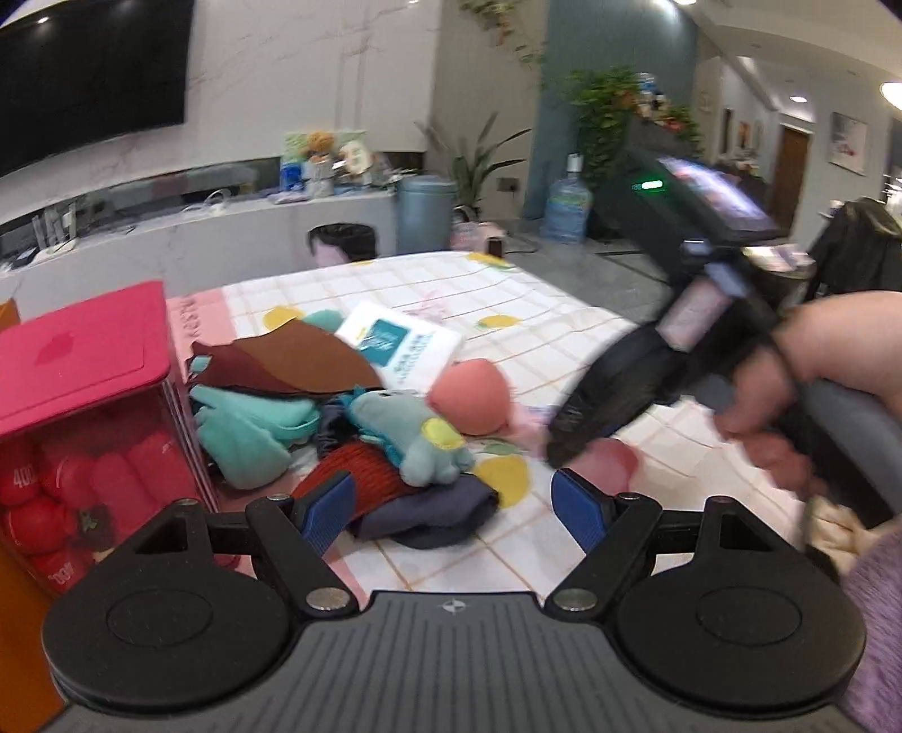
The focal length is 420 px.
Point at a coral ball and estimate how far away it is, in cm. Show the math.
Location: (471, 393)
Endpoints: (444, 370), (506, 422)
Span in pixels = sqrt((506 - 444)**2 + (422 - 370)**2) = 81 px
Real span ~ 5.4 cm
Distance from the camera = focal length * real span / span in pixels = 420 * 5.4 / 81 = 28.0 cm
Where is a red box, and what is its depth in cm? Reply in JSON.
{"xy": [98, 441], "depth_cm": 11.8}
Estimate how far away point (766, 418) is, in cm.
13.1
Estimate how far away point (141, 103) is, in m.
0.978
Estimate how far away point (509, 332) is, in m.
0.416
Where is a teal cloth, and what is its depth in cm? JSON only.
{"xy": [248, 456], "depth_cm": 19.5}
